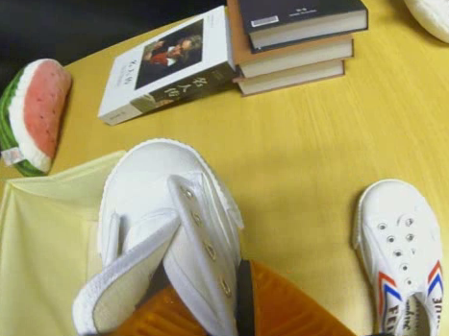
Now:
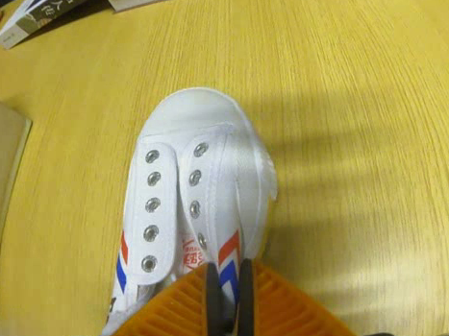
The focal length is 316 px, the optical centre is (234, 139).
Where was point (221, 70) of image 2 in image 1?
[375, 155]
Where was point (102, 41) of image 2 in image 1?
[245, 124]
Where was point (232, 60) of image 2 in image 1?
[380, 146]
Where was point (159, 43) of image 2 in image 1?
[310, 130]
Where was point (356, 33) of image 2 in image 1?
out of view
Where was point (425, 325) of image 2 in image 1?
out of view
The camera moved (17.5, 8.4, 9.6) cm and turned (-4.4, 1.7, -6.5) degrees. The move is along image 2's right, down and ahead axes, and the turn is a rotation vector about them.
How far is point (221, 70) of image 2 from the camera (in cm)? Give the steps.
Same point in image 1: (375, 155)
Lens distortion: too large to triangulate
Depth by eye: about 27.7 cm
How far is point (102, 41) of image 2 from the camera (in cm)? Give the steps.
Same point in image 1: (245, 124)
Lens distortion: too large to triangulate
Depth by eye: about 35.8 cm
